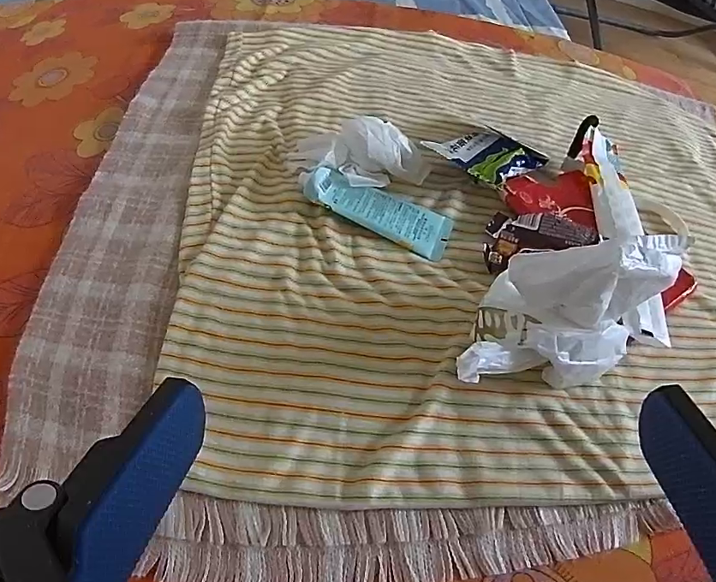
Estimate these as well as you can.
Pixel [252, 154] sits 15.0 inches from the camera.
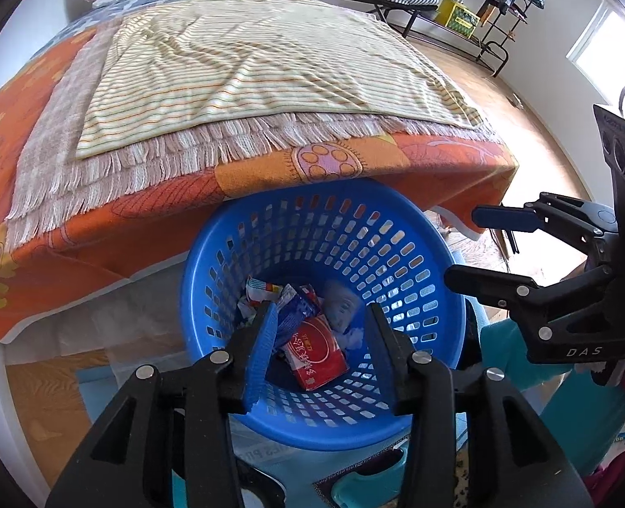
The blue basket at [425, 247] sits 9.9 inches from the camera.
